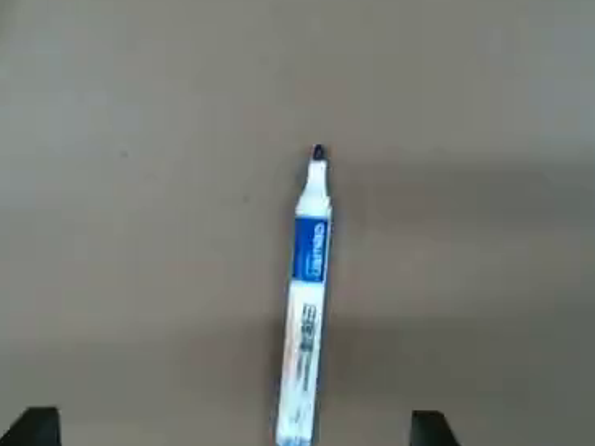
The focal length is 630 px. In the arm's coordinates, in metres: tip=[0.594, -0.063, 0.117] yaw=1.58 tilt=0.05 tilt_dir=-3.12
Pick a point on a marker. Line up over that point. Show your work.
Marker: pixel (302, 308)
Going straight down, the gripper lands at: (258, 312)
Offset right in the image ≈ 0.019 m
Offset up in the image ≈ 0.004 m
Image right, in the arm's axes = (cos(yaw), sin(yaw)) = (cos(1.58), sin(1.58)) = (-0.009, 1.000)
Image up, in the arm's axes = (-sin(yaw), cos(yaw)) = (-1.000, -0.009)
Move = offset right × image right + offset up × image up = 0.019 × (-0.009, 1.000) + 0.004 × (-1.000, -0.009) = (-0.004, 0.019) m
Goal = tip + move = (0.594, -0.063) + (-0.004, 0.019) = (0.590, -0.044) m
Length of the move = √((-0.004)² + 0.019²) = 0.019 m
Lined up to begin with (within 0.02 m)? 0.019 < 0.02, so yes
